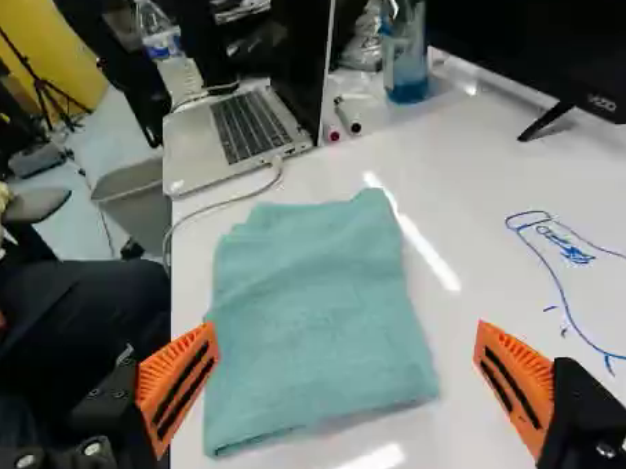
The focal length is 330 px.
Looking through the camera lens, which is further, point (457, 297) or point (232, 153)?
point (232, 153)

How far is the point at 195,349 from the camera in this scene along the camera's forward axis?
15.8cm

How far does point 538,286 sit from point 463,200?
12.6 centimetres

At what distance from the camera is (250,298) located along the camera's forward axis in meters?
0.278

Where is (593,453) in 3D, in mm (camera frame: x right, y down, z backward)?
(87, 68, -89)

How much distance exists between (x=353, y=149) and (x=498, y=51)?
23.1cm

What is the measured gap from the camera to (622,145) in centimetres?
35.0

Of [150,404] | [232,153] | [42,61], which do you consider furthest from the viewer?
[42,61]

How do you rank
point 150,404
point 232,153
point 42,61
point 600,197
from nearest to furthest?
point 150,404 < point 600,197 < point 232,153 < point 42,61

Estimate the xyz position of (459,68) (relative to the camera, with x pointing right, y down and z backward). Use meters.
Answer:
(0.269, -0.303, -0.604)

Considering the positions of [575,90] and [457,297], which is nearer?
[457,297]

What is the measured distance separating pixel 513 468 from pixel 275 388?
0.499 ft

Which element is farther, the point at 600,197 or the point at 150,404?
the point at 600,197

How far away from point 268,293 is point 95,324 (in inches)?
20.63

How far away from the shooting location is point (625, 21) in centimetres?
28.3

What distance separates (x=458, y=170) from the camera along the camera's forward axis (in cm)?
39.0

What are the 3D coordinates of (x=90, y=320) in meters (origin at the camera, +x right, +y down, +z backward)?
(-0.408, 0.160, -0.631)

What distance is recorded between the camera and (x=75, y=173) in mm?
2609

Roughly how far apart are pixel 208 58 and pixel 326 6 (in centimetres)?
40.2

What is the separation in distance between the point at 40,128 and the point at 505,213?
3623mm

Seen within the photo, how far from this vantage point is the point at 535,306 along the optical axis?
0.239 metres

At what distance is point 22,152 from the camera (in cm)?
274.2

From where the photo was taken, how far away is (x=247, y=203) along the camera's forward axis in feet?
1.434
